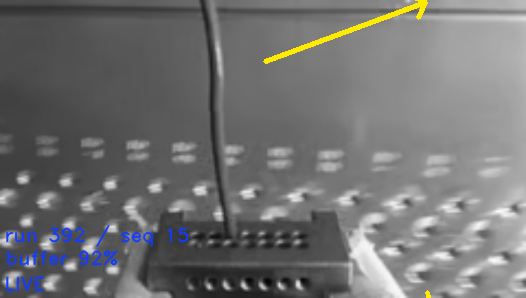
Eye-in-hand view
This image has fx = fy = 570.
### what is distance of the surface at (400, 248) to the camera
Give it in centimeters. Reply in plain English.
The distance from the camera to the surface at (400, 248) comes out to 23.2 cm.

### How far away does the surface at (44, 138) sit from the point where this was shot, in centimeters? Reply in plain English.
Measured from the camera, the surface at (44, 138) is 23.8 cm away.

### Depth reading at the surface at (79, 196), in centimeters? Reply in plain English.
The range from the camera to the surface at (79, 196) is 24.3 cm.

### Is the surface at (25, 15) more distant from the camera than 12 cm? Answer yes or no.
yes

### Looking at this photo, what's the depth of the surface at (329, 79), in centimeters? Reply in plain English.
In this image, the depth of the surface at (329, 79) is roughly 21.8 cm.

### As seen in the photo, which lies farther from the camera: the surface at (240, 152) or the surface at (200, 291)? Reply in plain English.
Comparing the surface at (240, 152) with the surface at (200, 291), the object at greater depth is the surface at (240, 152).

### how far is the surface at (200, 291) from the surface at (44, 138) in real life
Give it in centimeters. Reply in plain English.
Between the surface at (44, 138) and the surface at (200, 291), the distance is 15.1 cm.

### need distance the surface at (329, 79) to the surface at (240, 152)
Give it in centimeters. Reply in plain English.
A string stretched from the surface at (329, 79) to the surface at (240, 152) would measure 4.5 cm.

